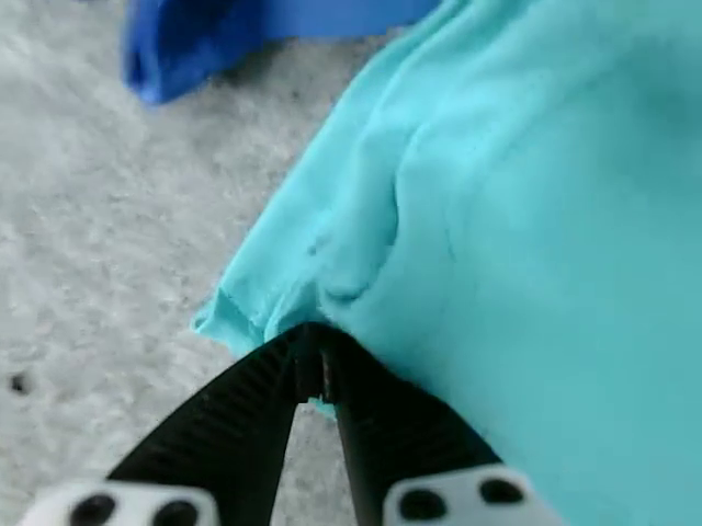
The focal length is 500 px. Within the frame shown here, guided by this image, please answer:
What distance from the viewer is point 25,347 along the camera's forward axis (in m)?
0.146

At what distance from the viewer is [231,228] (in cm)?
13.3

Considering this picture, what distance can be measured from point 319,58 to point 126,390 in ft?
0.364

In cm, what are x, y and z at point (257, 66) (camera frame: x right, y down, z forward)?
(-1.9, -4.6, 11.9)

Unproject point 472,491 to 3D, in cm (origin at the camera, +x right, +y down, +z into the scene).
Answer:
(2.0, 3.5, 7.5)

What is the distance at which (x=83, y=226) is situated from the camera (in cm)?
13.3

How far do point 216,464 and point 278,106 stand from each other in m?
0.082

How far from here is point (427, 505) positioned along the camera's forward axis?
7.5 centimetres

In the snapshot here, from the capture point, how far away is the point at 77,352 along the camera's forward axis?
147 mm

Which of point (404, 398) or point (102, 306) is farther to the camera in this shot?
point (102, 306)

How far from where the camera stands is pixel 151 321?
14.3cm

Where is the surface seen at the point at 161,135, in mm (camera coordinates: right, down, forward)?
(-44, -31, 125)

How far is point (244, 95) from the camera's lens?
122 millimetres

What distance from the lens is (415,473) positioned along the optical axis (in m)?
0.081

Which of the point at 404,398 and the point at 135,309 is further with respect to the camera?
the point at 135,309

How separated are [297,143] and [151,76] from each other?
0.036m

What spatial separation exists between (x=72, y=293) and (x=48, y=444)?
0.056 m

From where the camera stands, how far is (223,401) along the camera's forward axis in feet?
0.326

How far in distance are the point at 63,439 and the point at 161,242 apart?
7.7 centimetres

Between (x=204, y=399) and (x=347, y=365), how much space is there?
31mm

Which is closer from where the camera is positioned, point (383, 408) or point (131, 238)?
point (383, 408)
